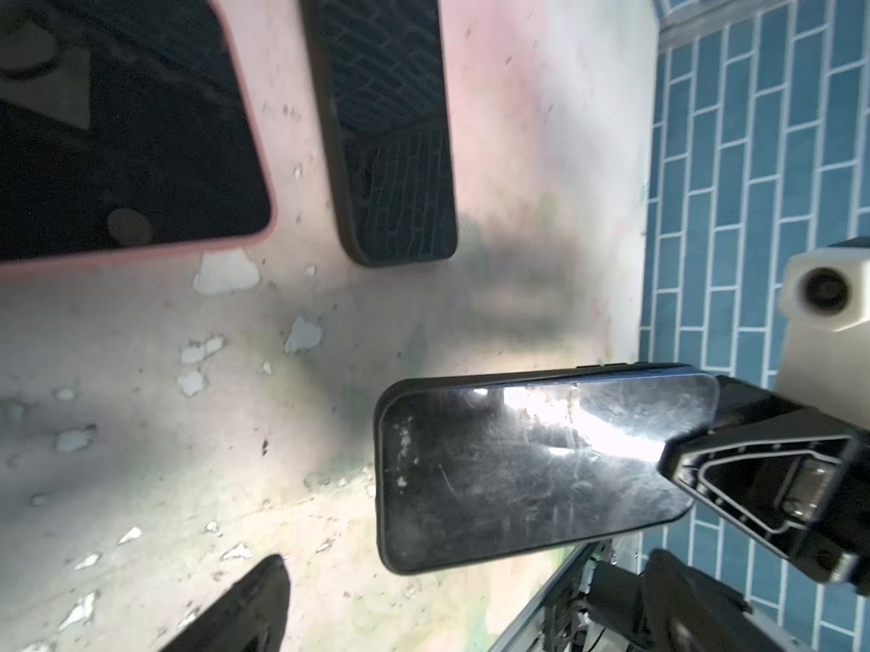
Lining up the fingers on the dark phone at (x=374, y=44) means moving them 3.6 centimetres left and 13.0 centimetres up.
The approach depth from the fingertips to the dark phone at (x=374, y=44) is about 13.7 centimetres.
